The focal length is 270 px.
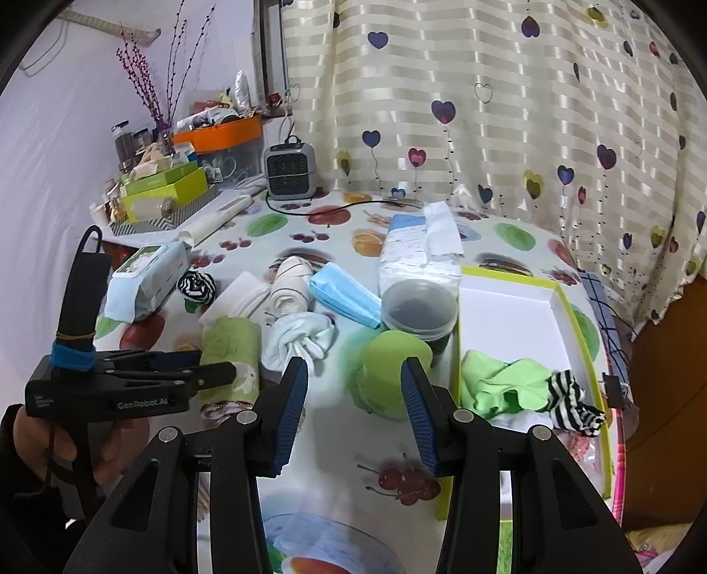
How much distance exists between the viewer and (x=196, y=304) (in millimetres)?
333

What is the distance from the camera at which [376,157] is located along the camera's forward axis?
620 millimetres

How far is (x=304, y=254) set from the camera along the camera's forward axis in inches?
16.08

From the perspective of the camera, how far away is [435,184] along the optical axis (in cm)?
63.9

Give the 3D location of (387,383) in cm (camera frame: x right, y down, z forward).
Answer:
(2.4, 5.9, 17.7)

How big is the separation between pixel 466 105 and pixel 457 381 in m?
0.611

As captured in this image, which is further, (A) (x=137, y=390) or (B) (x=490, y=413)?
(B) (x=490, y=413)

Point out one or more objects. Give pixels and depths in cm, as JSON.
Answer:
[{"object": "lime-rimmed box", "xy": [508, 309], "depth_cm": 29.8}, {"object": "green cloth", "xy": [499, 384], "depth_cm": 18.1}, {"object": "green tub", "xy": [389, 367], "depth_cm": 18.5}, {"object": "striped sock", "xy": [572, 404], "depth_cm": 14.6}]

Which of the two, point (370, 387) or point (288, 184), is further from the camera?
point (288, 184)

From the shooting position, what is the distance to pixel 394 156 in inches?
23.93

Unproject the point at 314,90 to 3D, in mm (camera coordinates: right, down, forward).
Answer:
(-91, -503, 520)

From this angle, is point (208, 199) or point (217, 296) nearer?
point (217, 296)

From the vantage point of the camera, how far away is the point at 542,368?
216 millimetres

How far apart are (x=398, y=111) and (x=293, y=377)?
2.184ft

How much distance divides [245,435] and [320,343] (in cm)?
18.8

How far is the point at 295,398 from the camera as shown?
0.095 metres

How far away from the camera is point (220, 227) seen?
51.3 centimetres

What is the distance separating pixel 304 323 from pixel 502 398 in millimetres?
179
